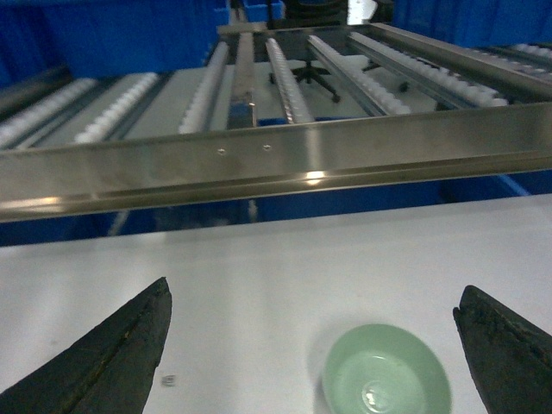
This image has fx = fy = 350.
Measured only along the gripper's pointing direction, how far away from the fingertips is the green bowl at (x=387, y=379)? Measure in cm. Number only.
=> 15.4
By how much, and which way, is the green bowl at (x=387, y=379) off to the side of the gripper? Measure in cm. Number only. Count right as positive.
=> 10.0
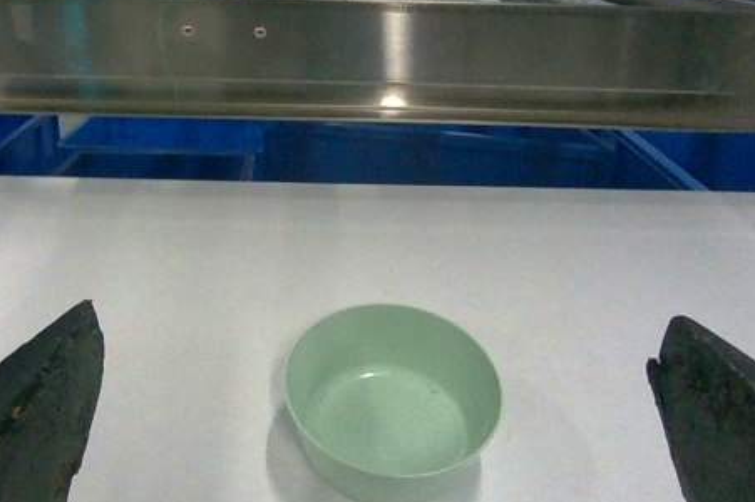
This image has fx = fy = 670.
Measured only along the gripper's pointing direction, how far away from the fingertips is the green bowl at (x=390, y=402)? Measure in cm. Number only.
=> 20.8
By how much, and which way, is the green bowl at (x=390, y=402) off to the side of the gripper? Measure in cm. Number only. Use signs: + is right.
=> 3.0
